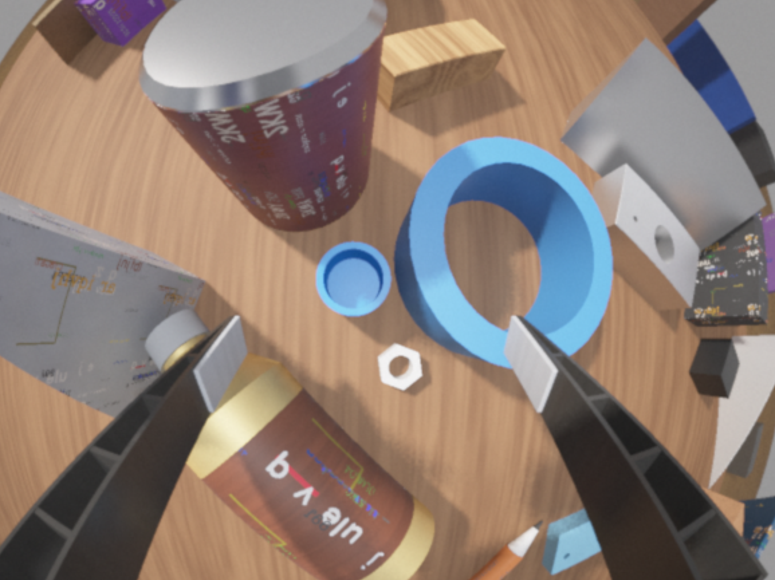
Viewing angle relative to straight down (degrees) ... 9
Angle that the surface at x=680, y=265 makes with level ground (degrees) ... 0
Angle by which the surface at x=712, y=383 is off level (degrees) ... 90
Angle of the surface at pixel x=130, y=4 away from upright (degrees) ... 0
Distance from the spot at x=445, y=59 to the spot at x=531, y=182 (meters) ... 0.09
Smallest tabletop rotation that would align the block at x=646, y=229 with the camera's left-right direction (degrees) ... 29
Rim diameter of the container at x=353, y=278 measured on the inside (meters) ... 0.03
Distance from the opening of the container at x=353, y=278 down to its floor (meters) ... 0.02
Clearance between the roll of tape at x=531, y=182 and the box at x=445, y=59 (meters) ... 0.06
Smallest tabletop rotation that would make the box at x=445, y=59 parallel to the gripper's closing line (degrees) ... 31
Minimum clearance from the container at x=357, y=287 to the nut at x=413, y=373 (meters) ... 0.02
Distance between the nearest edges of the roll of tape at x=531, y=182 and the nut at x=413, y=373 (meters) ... 0.01
